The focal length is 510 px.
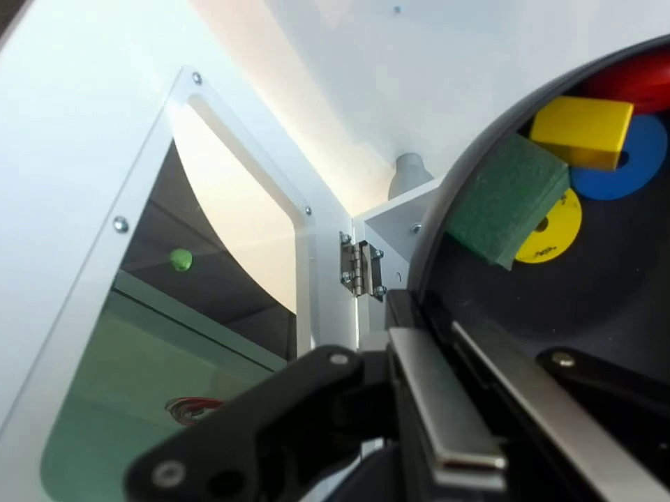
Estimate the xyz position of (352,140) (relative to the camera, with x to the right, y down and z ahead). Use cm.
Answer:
(1.4, -9.0, 41.9)

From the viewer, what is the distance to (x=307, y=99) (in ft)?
1.28

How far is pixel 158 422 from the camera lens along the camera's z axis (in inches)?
82.25

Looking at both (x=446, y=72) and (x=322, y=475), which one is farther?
(x=446, y=72)

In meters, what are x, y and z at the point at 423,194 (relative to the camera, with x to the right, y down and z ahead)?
(0.062, -0.040, 0.365)

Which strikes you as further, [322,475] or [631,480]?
[322,475]

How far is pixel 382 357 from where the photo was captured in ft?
0.43

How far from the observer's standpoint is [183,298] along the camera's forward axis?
1723mm

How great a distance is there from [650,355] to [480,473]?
18.3 cm

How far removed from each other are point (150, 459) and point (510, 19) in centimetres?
34.0

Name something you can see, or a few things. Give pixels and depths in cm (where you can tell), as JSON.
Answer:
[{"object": "yellow disc", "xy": [562, 226]}, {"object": "oven door", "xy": [54, 229]}, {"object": "black bowl", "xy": [655, 286], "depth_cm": 22.4}, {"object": "yellow block", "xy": [583, 132]}]

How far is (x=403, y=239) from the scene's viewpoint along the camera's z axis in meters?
0.40

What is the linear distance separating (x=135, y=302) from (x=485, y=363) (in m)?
1.54

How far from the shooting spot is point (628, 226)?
8.72 inches

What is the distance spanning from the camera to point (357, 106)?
39.2 centimetres

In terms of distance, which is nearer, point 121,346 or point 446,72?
point 446,72

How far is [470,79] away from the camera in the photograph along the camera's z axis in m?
0.37

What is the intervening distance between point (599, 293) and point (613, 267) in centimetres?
1.3
